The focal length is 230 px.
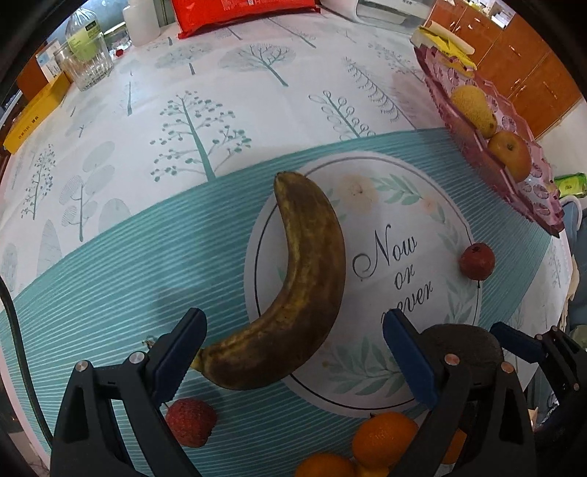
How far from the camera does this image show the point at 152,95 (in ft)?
0.556

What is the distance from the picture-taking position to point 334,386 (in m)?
0.122

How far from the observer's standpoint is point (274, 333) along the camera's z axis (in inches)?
3.98

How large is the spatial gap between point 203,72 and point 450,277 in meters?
0.321

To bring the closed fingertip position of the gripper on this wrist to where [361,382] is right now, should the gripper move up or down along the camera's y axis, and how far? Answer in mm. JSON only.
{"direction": "down", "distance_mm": 53}

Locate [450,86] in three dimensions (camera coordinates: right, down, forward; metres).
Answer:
(0.217, -0.223, 0.189)

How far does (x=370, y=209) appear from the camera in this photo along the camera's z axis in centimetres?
15.5

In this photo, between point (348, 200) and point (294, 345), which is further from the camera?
point (348, 200)

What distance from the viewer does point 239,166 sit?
15.3cm

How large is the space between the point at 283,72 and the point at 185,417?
0.304 meters

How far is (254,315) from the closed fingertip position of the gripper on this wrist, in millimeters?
23

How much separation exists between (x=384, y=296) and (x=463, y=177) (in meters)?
0.167

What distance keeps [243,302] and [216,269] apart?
0.026m

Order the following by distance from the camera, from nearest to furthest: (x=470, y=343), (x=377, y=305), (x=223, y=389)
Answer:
(x=470, y=343) → (x=223, y=389) → (x=377, y=305)

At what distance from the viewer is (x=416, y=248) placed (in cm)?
15.1

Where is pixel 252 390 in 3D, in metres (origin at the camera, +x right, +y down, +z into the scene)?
(-0.024, 0.086, 0.116)

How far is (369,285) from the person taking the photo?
0.461ft

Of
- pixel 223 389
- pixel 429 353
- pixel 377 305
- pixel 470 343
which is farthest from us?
pixel 377 305

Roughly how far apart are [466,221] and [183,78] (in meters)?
0.332

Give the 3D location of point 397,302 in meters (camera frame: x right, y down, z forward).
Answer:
(0.072, 0.037, 0.139)

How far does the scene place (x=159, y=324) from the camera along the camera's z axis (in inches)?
4.74

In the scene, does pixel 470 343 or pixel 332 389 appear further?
pixel 332 389

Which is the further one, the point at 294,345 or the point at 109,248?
the point at 109,248

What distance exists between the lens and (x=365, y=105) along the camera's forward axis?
187 mm

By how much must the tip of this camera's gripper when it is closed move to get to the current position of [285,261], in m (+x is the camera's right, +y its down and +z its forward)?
(-0.004, -0.027, 0.009)

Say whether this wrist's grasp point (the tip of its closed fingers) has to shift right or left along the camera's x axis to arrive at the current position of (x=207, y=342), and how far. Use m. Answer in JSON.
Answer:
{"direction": "left", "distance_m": 0.051}
